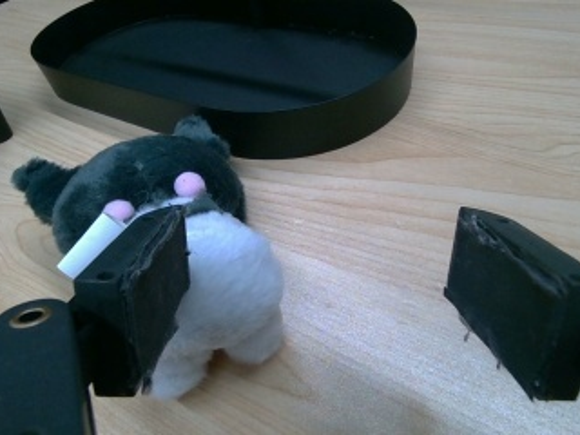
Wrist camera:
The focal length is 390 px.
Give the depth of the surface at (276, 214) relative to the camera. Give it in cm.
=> 18.2 cm.
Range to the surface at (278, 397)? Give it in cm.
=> 12.7 cm.
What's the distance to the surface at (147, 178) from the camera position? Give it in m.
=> 0.137 m.
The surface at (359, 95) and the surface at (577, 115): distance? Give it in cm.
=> 11.5 cm.
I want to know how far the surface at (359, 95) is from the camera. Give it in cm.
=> 18.9 cm.
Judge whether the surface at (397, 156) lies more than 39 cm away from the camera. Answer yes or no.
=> No.
